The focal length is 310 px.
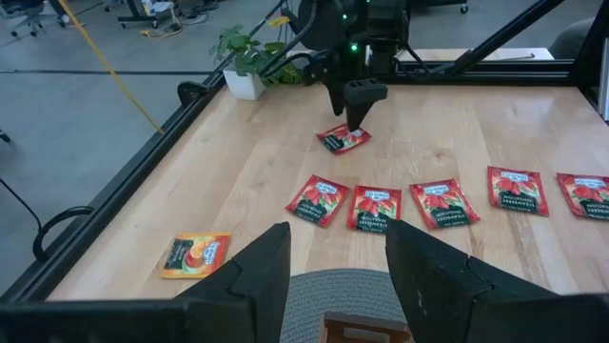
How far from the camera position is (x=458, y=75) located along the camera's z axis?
62.2 cm

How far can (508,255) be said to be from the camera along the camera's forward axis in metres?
0.346

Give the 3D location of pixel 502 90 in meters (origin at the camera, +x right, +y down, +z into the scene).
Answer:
(0.379, -0.162, 0.591)

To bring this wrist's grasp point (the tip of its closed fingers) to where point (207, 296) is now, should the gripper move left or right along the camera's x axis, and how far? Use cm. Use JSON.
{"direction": "left", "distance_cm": 2.9}

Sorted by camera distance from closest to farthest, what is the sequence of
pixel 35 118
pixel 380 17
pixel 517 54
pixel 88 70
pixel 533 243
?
pixel 533 243, pixel 380 17, pixel 517 54, pixel 35 118, pixel 88 70

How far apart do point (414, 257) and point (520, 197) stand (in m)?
0.405

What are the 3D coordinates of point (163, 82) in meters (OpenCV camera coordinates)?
(-1.362, -0.874, 2.899)

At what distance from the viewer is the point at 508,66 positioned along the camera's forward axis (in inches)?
24.76

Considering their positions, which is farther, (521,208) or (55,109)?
(55,109)

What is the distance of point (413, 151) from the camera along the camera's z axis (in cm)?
49.0

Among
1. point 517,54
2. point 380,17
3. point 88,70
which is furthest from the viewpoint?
point 88,70

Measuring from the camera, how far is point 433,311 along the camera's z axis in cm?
7.3

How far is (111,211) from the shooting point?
1.479ft

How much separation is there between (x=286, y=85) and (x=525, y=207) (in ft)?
1.662

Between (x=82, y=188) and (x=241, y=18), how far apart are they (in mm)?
3133

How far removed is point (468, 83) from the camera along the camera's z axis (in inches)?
24.29

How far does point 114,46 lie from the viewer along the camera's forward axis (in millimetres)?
3818

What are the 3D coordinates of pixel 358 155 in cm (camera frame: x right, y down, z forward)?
(8.2, -3.1, 49.8)

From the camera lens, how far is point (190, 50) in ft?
11.260

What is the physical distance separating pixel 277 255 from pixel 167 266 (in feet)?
1.169

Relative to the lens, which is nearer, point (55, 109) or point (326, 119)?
point (326, 119)

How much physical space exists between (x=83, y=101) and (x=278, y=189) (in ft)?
10.366

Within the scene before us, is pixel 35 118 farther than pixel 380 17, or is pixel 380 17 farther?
pixel 35 118

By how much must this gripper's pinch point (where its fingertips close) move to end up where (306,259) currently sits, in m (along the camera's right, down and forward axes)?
(-0.010, 0.083, 0.261)

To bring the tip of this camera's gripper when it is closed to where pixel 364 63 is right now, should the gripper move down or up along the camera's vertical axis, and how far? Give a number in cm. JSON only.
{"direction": "up", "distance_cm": 18.9}

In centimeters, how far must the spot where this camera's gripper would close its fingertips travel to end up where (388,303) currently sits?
25.2

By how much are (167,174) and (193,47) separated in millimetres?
3490
